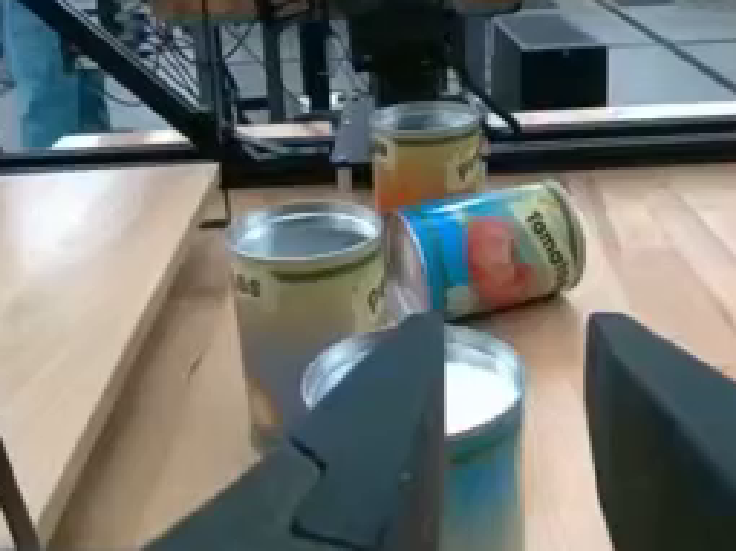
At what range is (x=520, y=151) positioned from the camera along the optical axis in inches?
29.84

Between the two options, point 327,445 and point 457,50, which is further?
point 457,50

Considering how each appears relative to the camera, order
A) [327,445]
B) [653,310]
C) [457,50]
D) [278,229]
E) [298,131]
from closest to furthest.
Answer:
1. [327,445]
2. [278,229]
3. [653,310]
4. [457,50]
5. [298,131]

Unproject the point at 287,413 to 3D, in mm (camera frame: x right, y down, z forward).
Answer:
(-34, 58, 411)

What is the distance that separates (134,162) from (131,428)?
1.321 ft

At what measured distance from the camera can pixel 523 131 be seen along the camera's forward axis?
31.39 inches

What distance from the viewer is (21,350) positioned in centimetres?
43.7

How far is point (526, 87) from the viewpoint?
2230mm

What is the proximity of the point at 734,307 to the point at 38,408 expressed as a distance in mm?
364

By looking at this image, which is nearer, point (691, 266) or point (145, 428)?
point (145, 428)

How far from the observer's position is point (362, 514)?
2.48 inches

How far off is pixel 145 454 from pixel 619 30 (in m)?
3.88

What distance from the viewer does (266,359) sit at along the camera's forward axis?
0.40m

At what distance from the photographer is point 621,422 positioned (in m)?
0.09

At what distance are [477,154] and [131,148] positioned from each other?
0.38 m

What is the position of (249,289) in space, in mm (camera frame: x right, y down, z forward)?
(-48, 5, 392)

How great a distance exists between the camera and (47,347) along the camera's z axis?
0.44m

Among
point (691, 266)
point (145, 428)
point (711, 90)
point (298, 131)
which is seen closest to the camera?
point (145, 428)

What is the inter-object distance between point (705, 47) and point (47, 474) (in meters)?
3.69

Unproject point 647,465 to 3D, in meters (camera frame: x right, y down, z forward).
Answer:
(0.026, 0.017, 0.085)

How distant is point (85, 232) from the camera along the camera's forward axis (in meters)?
0.57

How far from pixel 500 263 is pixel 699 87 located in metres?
2.85
